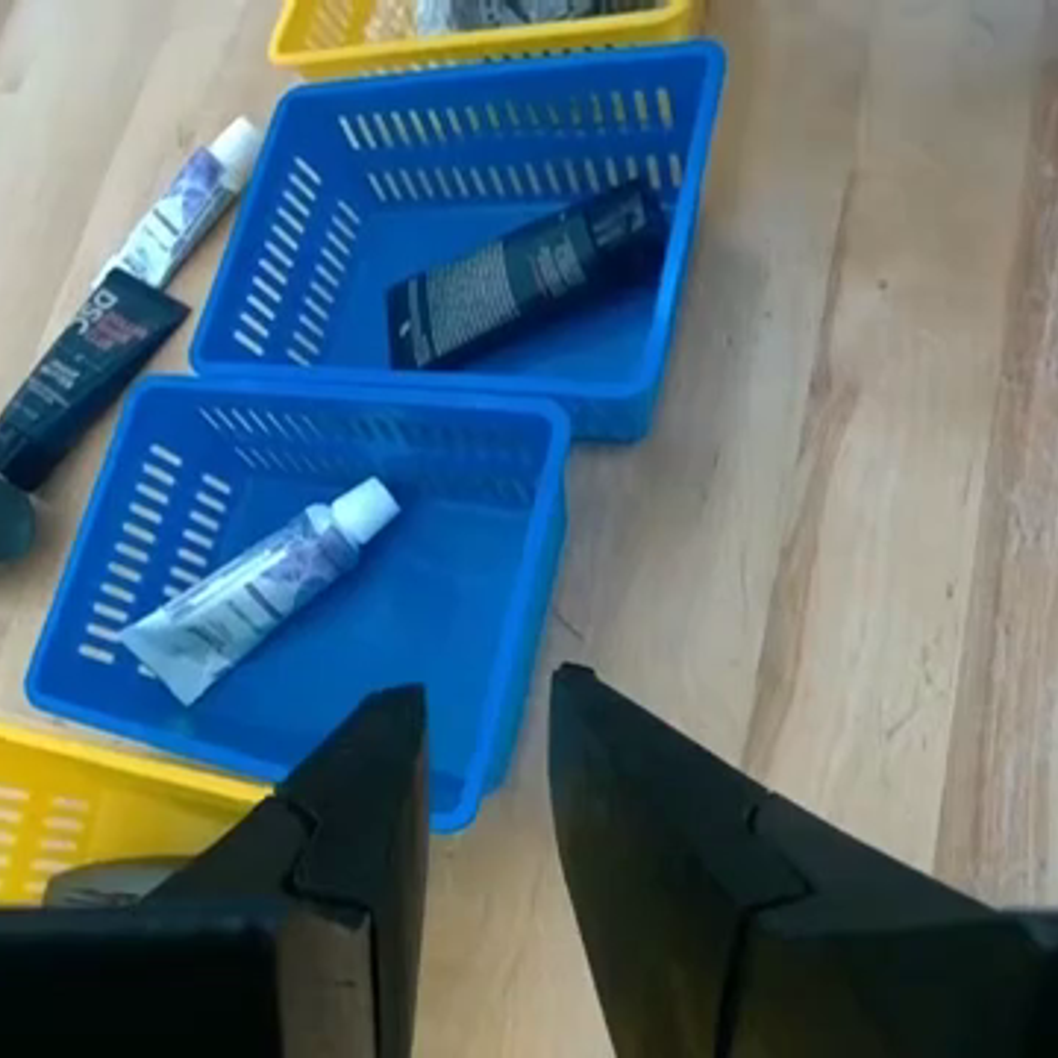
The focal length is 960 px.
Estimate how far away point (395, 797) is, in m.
0.07
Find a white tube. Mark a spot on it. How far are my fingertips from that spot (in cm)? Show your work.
Where the fingertips would meet: at (477, 705), depth ≈ 11.0 cm
White tube: at (189, 642), depth ≈ 31.4 cm
Forward = object depth - fingertip depth = 31.4 - 11.0 = 20.4 cm
Right of the fingertips ≈ -7.6 cm
Down from the fingertips ≈ 1.5 cm
Straight-line distance = sqrt(forward^2 + right^2 + down^2) = sqrt(20.4^2 + (-7.6)^2 + 1.5^2) = 21.8 cm
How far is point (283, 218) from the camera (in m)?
0.34
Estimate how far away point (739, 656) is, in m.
0.26
